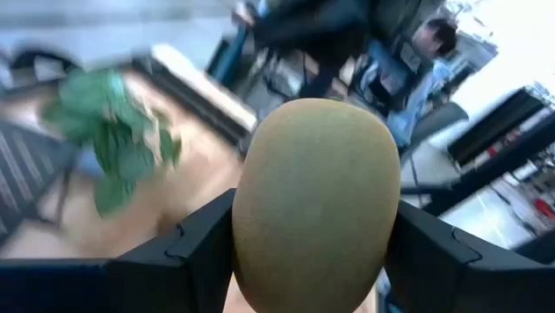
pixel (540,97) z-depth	333.8 centimeters
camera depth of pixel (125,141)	37.6 centimeters
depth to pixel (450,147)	398.5 centimeters
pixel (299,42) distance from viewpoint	21.3 centimeters
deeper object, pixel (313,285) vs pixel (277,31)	pixel (277,31)
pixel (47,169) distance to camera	25.7 centimeters
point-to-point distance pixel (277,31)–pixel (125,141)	27.0 centimeters
